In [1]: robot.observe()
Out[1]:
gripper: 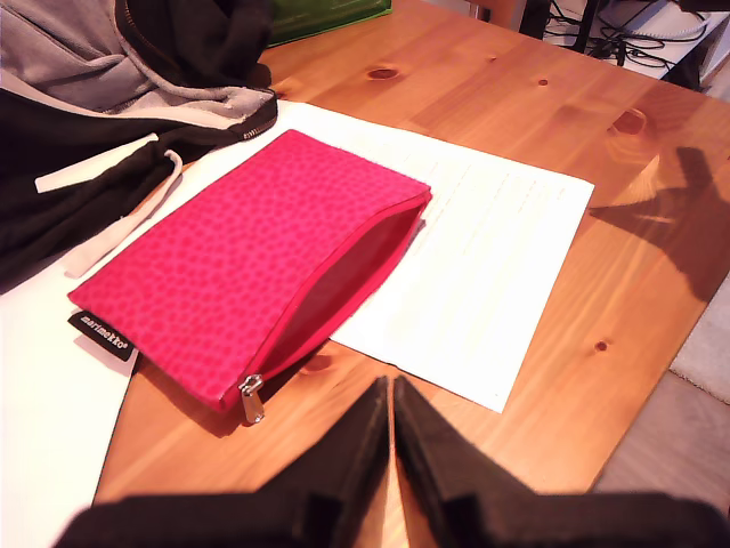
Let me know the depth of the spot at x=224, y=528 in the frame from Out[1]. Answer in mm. 54
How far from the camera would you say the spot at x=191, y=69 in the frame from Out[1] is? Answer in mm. 455
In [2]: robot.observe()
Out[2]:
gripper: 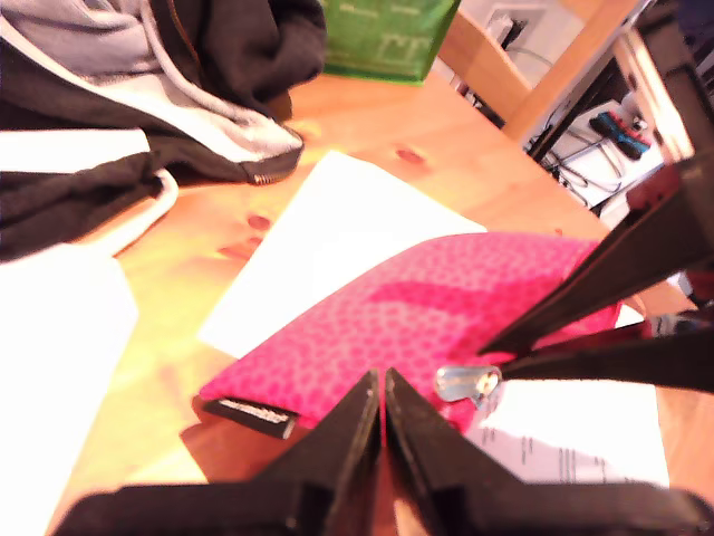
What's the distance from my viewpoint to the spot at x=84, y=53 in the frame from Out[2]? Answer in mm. 314
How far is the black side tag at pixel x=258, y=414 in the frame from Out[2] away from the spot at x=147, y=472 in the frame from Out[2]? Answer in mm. 58
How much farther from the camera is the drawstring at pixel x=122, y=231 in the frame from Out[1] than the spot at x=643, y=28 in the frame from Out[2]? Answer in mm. 216
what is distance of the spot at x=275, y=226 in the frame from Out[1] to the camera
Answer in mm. 320
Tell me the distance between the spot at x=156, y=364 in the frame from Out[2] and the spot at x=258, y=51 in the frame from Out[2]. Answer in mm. 230
